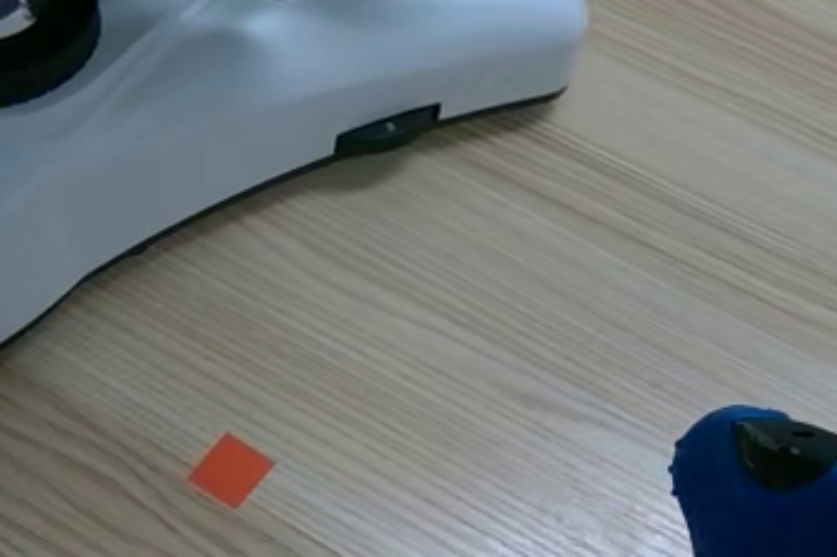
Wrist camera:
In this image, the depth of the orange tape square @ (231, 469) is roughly 29.8 centimetres.
